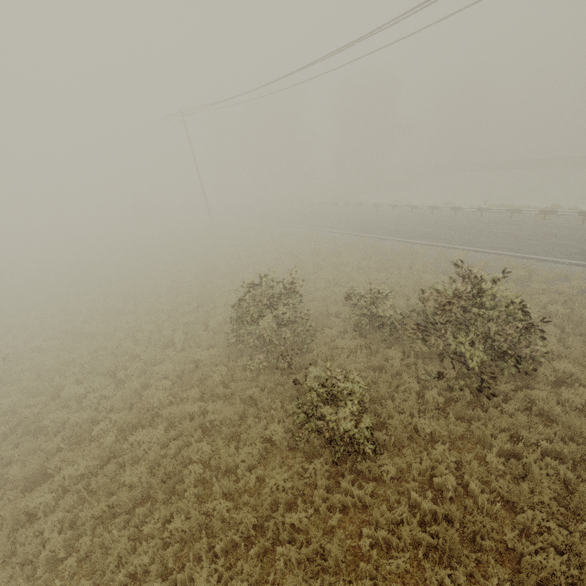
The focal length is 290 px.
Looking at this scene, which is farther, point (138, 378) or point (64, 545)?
point (138, 378)

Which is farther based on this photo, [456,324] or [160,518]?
[456,324]

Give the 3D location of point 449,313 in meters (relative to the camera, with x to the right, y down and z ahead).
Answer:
(4.01, 0.53, 7.52)

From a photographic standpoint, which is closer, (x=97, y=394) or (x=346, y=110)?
(x=97, y=394)

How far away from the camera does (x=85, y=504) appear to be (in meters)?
6.93

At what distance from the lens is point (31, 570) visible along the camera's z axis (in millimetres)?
6137

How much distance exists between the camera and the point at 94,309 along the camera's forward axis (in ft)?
58.9

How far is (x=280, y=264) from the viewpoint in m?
20.9

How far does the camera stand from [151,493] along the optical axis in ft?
23.5

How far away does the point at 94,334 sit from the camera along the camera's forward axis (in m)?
15.1

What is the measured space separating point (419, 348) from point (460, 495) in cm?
486

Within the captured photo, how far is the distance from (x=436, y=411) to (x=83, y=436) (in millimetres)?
10374

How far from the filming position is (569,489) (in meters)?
6.10

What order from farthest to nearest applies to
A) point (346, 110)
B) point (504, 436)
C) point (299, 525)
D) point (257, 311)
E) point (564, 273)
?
point (346, 110)
point (564, 273)
point (257, 311)
point (504, 436)
point (299, 525)

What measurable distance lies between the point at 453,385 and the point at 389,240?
48.2ft

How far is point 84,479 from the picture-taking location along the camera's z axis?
765cm

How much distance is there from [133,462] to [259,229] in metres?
25.0

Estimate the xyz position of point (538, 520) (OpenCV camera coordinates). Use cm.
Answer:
(479, 443, 571)

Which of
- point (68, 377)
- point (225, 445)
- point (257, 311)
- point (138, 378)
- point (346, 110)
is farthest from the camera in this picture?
point (346, 110)

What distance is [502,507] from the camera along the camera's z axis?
5984 mm

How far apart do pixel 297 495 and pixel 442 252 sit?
1538 cm

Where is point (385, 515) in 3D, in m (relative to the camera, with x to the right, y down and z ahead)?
(1.86, 4.46, 5.86)
